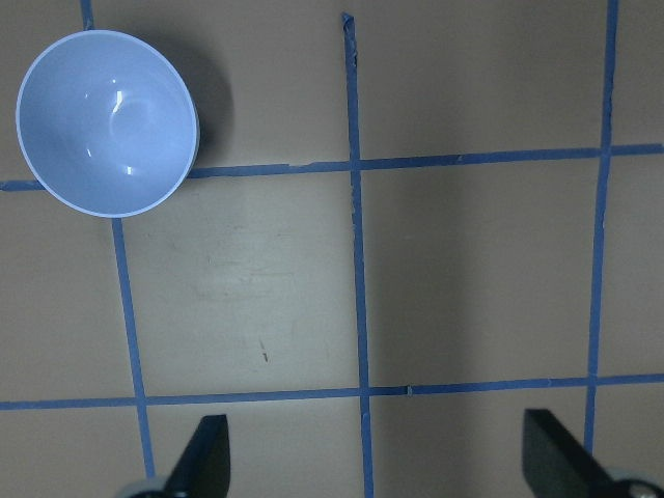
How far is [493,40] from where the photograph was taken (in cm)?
44.4

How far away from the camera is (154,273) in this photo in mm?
490

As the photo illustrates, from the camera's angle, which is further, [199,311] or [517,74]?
[199,311]

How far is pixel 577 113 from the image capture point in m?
0.456

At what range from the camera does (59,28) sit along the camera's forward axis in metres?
0.446

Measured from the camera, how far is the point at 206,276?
0.490m

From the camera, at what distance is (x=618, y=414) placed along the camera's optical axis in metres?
0.511

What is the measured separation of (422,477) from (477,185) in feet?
1.063

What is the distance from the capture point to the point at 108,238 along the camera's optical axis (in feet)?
1.584

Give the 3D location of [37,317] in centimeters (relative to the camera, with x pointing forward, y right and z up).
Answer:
(50.0, -30.9, -7.0)

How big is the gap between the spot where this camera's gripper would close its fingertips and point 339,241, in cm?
32.8

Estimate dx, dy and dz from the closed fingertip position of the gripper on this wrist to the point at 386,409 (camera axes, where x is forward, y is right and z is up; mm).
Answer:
(356, 43, -112)

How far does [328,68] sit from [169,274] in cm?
25.6

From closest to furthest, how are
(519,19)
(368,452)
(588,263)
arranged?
(519,19) < (588,263) < (368,452)

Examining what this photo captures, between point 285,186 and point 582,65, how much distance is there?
30.0 cm

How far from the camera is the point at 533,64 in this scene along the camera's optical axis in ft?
1.470

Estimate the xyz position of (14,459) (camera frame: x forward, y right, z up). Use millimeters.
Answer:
(531, -357, -232)

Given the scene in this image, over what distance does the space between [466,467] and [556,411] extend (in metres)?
0.115

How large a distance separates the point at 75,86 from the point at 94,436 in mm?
364

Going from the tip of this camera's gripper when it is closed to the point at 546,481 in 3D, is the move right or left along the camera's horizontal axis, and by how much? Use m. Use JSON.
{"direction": "right", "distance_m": 0.045}

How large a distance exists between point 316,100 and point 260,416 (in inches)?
13.15

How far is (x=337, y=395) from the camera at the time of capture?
51.4 centimetres

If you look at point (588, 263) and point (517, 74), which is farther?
point (588, 263)

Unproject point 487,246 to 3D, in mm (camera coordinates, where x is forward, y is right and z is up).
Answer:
(481, 152, 5)

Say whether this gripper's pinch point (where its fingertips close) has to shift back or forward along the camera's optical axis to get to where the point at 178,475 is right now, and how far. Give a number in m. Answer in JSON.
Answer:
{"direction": "back", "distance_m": 0.047}

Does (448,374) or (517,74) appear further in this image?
(448,374)

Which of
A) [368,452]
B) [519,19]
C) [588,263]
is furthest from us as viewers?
[368,452]
